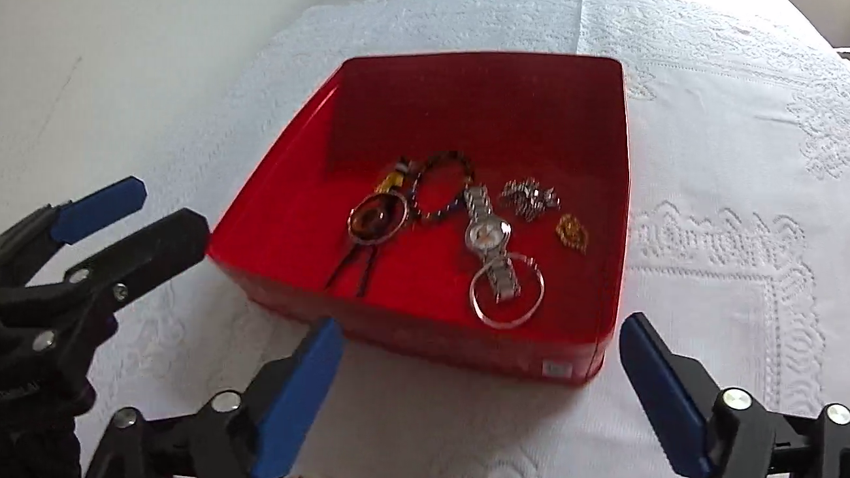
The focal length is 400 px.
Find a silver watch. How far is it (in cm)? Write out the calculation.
Pixel: (489, 231)
Edge pixels: (467, 246), (508, 240)
Apparent size = √((508 - 467)² + (246 - 240)²) = 41 px
Actual size ≈ 2.7 cm
Depth = focal length × actual size / apparent size = 400 × 2.7 / 41 = 26.3 cm
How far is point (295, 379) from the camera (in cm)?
7.9
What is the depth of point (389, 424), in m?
0.200
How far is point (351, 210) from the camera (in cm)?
30.8
